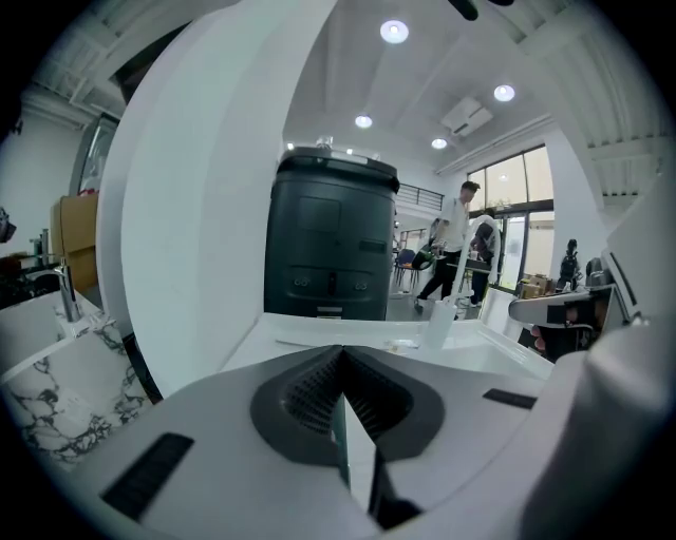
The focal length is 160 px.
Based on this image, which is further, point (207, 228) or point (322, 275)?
point (322, 275)

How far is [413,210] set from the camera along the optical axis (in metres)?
5.897

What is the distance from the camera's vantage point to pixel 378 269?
630mm

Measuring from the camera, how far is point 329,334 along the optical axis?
0.353m

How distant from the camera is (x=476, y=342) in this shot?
0.356 m

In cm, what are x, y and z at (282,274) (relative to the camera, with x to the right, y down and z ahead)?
(-21.0, 2.5, 56.4)

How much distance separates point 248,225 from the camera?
11.10 inches

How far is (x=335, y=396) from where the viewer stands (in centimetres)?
9.4

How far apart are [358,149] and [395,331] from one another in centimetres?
632.7

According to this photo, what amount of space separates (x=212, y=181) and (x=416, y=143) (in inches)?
279.97

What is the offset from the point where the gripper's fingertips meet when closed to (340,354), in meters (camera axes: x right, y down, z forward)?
(-0.007, 0.005, -0.010)

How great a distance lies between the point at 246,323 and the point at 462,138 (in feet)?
24.169

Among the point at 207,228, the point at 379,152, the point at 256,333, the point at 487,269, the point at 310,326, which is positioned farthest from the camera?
the point at 379,152

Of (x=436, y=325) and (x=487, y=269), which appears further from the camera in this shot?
(x=487, y=269)

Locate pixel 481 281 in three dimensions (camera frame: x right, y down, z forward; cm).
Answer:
(230.7, 21.4, 210.6)

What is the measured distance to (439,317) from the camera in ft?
1.097

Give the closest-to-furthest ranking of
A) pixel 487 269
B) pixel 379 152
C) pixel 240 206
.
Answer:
pixel 240 206 → pixel 487 269 → pixel 379 152

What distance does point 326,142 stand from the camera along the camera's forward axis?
1.570ft

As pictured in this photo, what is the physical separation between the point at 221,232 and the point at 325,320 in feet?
0.967

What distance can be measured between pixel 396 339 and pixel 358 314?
27.6cm

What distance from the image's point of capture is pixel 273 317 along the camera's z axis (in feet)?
1.219

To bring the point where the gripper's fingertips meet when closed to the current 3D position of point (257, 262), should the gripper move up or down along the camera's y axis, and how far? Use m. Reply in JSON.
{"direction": "up", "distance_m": 0.067}

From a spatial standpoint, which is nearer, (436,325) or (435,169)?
(436,325)

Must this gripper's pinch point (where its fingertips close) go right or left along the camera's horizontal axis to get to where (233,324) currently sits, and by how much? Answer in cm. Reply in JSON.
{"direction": "left", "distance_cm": 20.0}

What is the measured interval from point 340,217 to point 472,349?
0.584 meters

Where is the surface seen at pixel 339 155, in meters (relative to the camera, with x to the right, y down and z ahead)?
(-0.001, -0.375, 0.467)

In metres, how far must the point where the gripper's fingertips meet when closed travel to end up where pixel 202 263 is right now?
0.198
